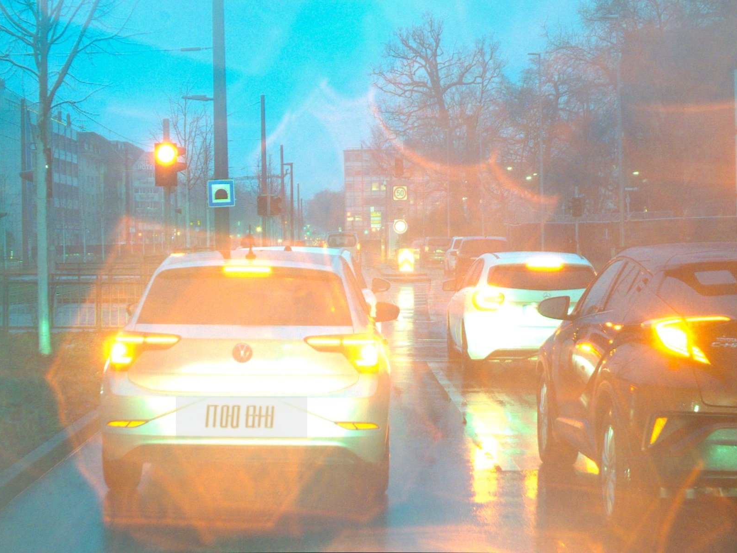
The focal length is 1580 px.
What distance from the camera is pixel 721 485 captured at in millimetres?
7421

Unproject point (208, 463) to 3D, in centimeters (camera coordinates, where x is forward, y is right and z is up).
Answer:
(878, -89, -103)

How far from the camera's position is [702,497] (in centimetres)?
746

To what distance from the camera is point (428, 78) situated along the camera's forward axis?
182ft

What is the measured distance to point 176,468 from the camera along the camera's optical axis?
8.76 meters

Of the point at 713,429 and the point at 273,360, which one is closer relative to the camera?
the point at 713,429

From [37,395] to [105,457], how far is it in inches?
212

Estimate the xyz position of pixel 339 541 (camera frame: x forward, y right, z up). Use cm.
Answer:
(873, -16, -146)

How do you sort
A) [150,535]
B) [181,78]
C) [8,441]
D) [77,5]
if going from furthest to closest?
[181,78] > [77,5] > [8,441] > [150,535]

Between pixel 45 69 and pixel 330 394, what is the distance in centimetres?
1029

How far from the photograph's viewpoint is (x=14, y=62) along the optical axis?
17941 mm

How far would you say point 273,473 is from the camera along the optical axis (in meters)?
8.75

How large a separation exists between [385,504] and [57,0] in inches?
421

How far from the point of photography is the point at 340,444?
29.0 ft

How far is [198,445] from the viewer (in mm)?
8777

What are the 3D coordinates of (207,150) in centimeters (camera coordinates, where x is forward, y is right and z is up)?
(3538, -362, 279)

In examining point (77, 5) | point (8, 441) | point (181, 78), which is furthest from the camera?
point (181, 78)

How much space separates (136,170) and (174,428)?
88.7 ft

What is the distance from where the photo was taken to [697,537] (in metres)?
7.41

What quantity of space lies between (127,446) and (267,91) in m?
26.9

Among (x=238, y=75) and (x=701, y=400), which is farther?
(x=238, y=75)

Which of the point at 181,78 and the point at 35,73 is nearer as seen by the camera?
the point at 35,73

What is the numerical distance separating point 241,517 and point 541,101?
9535 mm
